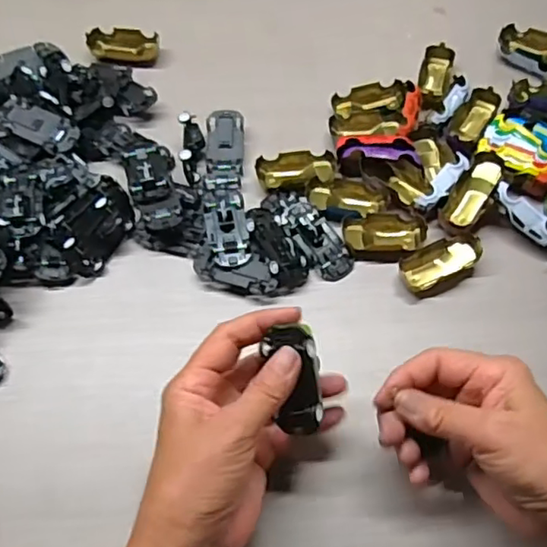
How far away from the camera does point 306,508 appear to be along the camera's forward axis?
35.9 cm

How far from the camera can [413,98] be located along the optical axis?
1.647ft

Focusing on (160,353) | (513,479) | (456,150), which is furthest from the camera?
(456,150)

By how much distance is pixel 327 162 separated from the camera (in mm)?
488

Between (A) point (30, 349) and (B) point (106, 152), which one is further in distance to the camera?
(B) point (106, 152)

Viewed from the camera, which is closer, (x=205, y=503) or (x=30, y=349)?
(x=205, y=503)

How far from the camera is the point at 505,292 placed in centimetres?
42.9

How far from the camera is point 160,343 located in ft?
1.41

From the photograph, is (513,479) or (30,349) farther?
(30,349)

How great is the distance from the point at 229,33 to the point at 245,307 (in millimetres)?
295

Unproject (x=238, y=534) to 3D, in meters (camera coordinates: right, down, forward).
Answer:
(-0.018, 0.138, 0.302)

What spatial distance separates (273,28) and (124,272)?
29.5cm

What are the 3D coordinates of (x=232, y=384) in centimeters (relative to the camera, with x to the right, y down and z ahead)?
(-2.3, 6.6, 34.4)

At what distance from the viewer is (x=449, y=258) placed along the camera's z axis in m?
0.44

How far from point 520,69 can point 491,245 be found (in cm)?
20.0

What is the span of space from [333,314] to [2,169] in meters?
0.27

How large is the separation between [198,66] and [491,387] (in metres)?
0.40

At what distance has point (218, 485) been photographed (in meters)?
0.28

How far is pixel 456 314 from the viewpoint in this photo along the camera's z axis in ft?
1.39

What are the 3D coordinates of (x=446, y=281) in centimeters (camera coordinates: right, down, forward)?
(13.2, 0.7, 43.5)

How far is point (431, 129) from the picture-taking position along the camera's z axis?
498 millimetres

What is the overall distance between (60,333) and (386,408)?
0.24m

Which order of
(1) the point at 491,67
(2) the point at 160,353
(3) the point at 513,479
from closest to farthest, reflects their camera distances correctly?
1. (3) the point at 513,479
2. (2) the point at 160,353
3. (1) the point at 491,67
